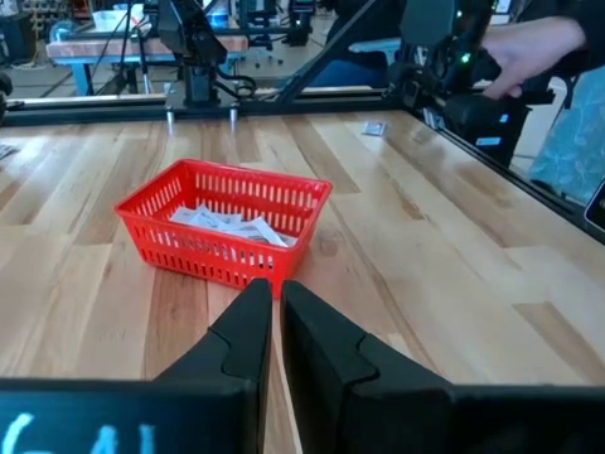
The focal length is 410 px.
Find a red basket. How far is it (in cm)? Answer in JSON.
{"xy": [213, 256], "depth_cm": 30.6}
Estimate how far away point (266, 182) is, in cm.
37.5
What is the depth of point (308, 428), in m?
0.08
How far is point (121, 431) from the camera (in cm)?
3.5
